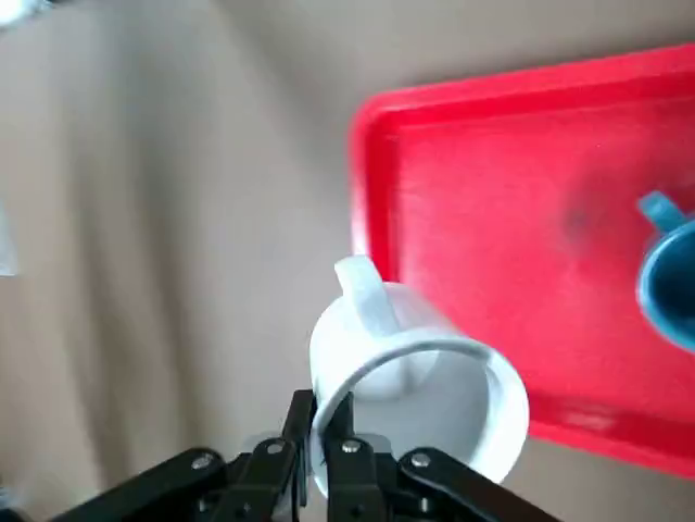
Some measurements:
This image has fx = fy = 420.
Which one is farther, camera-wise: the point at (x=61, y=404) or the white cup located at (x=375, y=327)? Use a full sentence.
Given the point at (x=61, y=404) and the white cup located at (x=375, y=327), the farther one from the lens is the point at (x=61, y=404).

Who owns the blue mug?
Can't tell from the photo.

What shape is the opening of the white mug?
Round

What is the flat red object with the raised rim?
It is a red tray.

